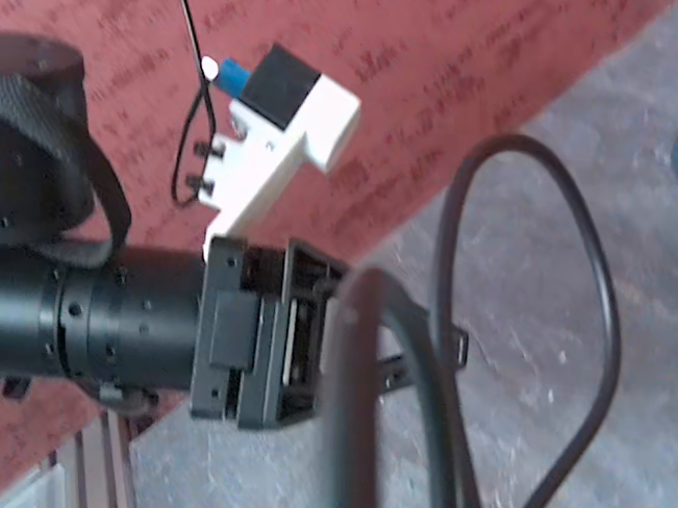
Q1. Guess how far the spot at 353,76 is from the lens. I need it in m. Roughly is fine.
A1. 0.66

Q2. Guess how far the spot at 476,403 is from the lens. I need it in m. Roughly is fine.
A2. 0.48

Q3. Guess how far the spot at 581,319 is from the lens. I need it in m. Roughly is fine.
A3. 0.48

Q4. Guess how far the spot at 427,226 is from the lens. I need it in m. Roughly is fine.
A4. 0.64

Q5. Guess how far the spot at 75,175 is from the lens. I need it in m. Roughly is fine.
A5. 0.29

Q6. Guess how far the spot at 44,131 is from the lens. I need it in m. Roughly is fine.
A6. 0.27

